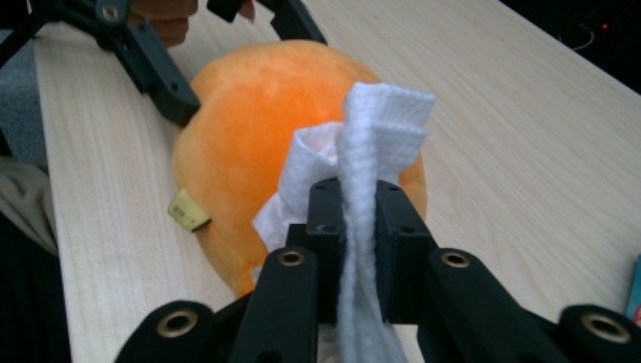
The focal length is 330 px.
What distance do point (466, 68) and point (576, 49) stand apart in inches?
61.57

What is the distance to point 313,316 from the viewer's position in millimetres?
54

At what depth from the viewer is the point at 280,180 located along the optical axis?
105 millimetres

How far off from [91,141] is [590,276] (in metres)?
0.350

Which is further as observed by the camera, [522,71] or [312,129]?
[522,71]

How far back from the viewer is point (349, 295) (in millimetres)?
80

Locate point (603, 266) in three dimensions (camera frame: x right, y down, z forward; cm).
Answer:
(20.0, 6.0, 23.0)

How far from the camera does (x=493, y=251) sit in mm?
221

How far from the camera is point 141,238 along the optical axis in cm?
18.4

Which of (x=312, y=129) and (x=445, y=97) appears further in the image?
(x=445, y=97)

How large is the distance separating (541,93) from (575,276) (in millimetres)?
229

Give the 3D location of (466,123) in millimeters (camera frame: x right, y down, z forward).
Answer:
(135, -54, 303)

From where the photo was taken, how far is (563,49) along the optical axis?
1.475 feet

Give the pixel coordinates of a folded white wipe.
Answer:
[378,120]

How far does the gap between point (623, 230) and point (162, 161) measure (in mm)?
348

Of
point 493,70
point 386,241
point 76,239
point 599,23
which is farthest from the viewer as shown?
point 599,23

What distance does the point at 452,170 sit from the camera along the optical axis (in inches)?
10.31

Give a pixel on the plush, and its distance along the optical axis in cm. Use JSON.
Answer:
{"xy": [242, 129], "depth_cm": 11.9}

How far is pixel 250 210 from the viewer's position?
11.6 centimetres
